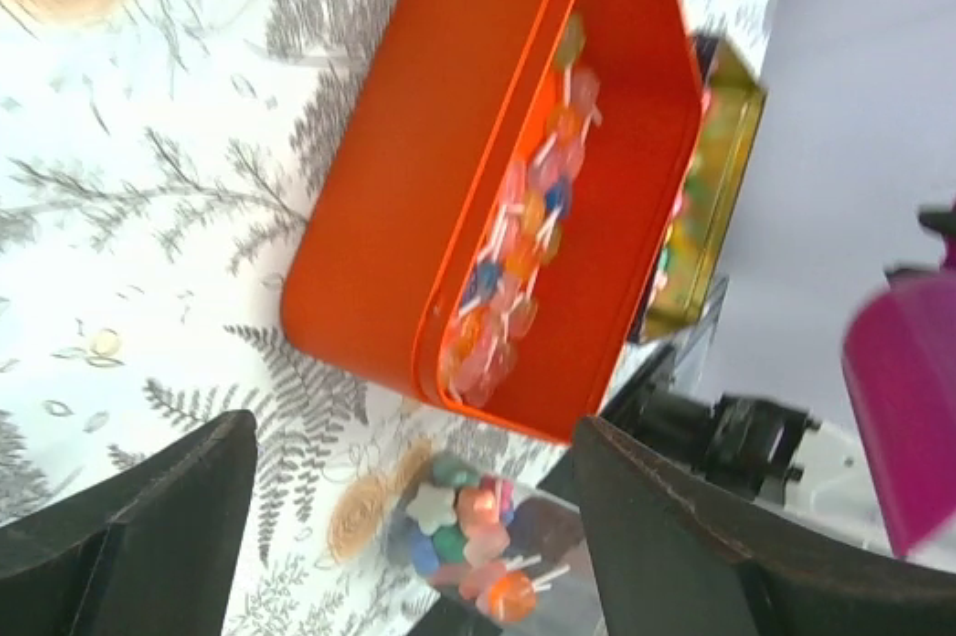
Query: what sideways move puts the gripper in line with the purple scoop at (931,349) in metres? Roughly is fine.
Result: 0.15 metres right
Query: Would a 0.089 metres advance of the TCP along its approach vector fall short of the orange rectangular tray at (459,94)? True or false?
Result: True
Query: Robot, how far forward along the approach axis is the purple scoop at (931,349) from your fingertips in metres? Roughly is fine.
Result: 0.05 metres
Query: left or right for the orange rectangular tray
Result: Right
